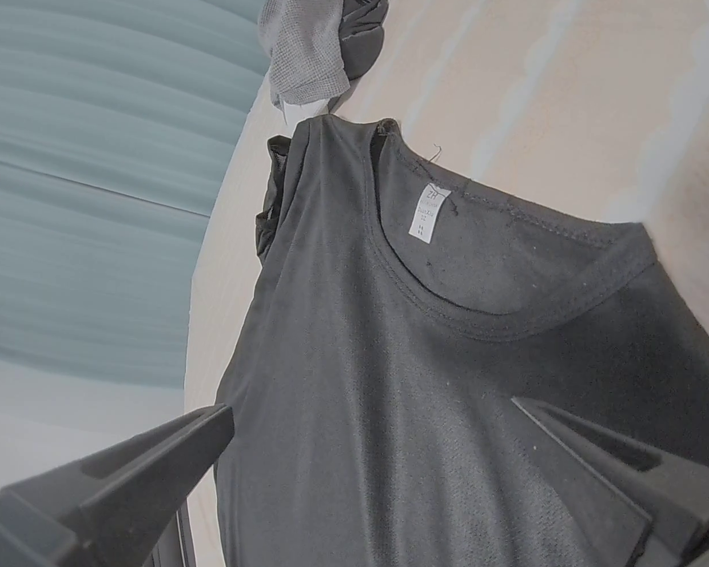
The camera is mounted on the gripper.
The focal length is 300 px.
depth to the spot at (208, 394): 64.0 centimetres.
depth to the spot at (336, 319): 20.0 centimetres.
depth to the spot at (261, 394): 31.6 centimetres.
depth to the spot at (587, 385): 8.2 centimetres.
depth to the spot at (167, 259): 158.8 centimetres.
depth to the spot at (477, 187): 13.6 centimetres.
